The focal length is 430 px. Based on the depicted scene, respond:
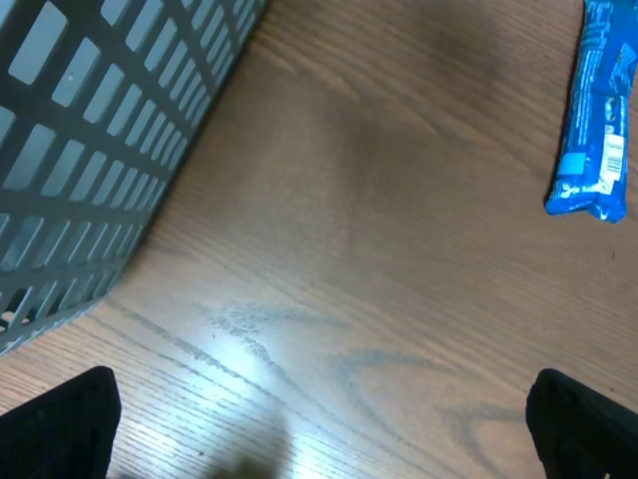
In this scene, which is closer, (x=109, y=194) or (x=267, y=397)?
(x=109, y=194)

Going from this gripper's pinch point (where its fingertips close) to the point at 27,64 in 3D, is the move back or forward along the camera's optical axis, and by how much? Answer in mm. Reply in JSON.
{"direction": "forward", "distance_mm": 37}

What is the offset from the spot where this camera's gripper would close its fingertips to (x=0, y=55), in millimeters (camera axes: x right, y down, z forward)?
(-84, -83, 18)

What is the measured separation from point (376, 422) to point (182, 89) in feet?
0.989

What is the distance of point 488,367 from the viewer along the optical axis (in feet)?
1.215

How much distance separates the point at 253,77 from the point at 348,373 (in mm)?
270

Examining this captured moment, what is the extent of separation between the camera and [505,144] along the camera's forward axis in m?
0.378

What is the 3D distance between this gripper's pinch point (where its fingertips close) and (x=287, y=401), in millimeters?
294

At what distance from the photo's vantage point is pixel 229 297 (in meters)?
0.372

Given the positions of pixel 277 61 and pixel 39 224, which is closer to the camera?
pixel 39 224

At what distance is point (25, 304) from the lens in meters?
0.217

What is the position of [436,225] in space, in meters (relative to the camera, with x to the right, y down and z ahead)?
(0.102, -0.012, 0.375)

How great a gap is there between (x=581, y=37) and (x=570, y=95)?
5.3 cm

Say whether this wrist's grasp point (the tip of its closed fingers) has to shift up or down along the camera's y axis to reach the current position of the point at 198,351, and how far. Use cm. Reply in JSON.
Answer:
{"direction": "down", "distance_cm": 6.3}

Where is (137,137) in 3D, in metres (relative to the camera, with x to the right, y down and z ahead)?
(-0.103, -0.058, 0.244)

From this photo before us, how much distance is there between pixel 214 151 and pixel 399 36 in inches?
7.57

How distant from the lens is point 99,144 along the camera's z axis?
0.203m

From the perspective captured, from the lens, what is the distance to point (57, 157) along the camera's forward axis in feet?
0.567

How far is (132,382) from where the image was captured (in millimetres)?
369

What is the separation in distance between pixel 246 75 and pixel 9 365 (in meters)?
0.324

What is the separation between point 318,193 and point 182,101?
13.8 cm

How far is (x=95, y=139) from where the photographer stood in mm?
196

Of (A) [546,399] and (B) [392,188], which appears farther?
(B) [392,188]

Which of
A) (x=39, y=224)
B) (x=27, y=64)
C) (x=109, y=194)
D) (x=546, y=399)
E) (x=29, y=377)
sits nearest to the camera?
(x=546, y=399)

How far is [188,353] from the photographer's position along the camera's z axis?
1.216ft

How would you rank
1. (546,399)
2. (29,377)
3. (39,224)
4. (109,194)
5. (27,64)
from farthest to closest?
(29,377)
(109,194)
(39,224)
(27,64)
(546,399)

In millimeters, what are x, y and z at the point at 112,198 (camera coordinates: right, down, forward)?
(-122, -24, 255)
